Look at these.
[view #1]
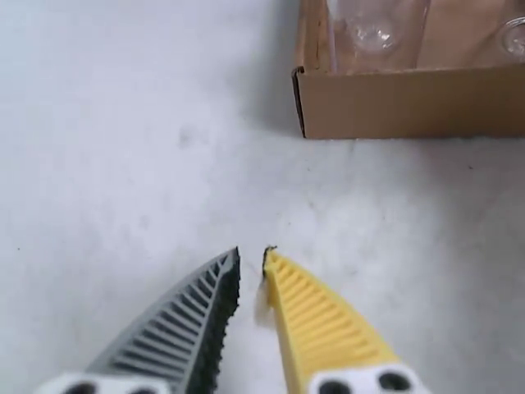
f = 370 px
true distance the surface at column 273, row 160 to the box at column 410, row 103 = 7.5 cm
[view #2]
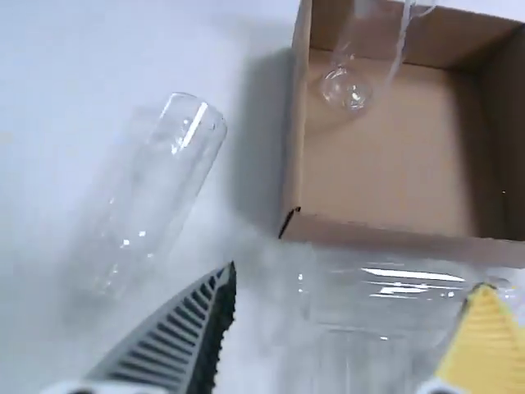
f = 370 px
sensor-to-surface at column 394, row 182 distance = 24.2 cm
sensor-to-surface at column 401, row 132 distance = 25.5 cm
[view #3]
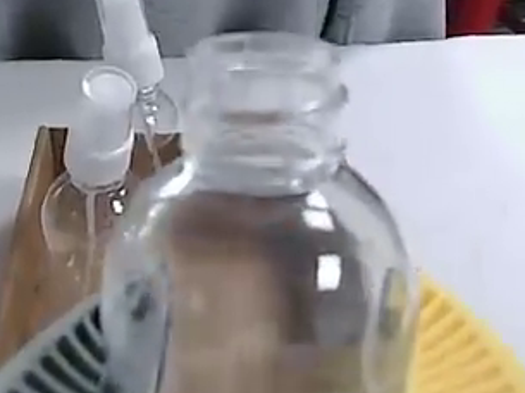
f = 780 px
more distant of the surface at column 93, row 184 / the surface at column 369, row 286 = the surface at column 93, row 184
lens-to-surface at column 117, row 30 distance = 30.7 cm
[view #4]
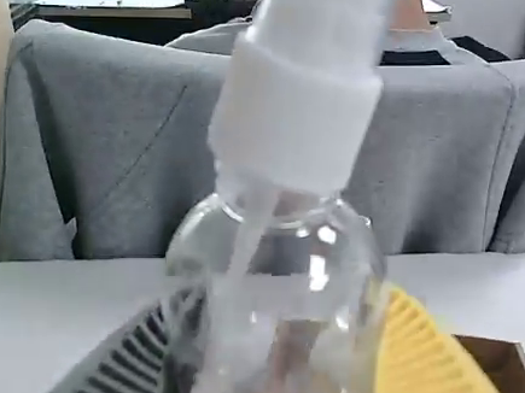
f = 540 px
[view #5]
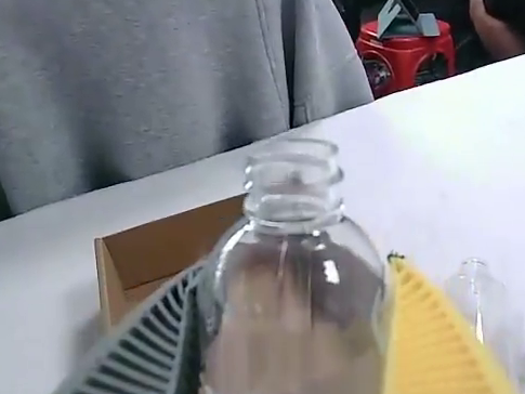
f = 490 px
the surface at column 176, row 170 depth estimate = 47.9 cm
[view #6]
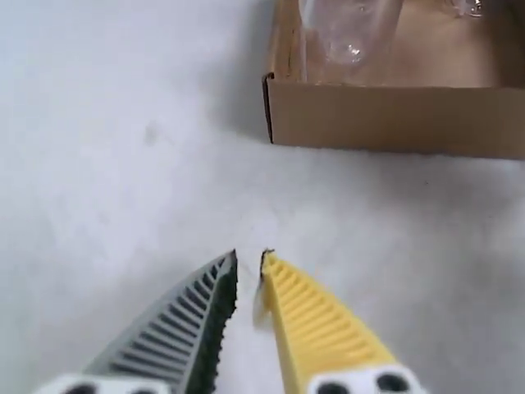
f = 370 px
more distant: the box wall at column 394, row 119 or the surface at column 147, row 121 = the surface at column 147, row 121
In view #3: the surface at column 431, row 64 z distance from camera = 56.1 cm
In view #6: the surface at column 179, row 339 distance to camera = 9.0 cm
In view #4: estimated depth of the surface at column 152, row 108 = 44.1 cm
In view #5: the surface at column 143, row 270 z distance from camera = 34.3 cm
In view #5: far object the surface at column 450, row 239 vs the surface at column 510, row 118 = the surface at column 510, row 118
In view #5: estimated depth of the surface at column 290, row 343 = 10.0 cm
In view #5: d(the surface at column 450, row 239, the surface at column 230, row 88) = 24.3 cm
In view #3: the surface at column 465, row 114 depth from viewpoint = 51.9 cm
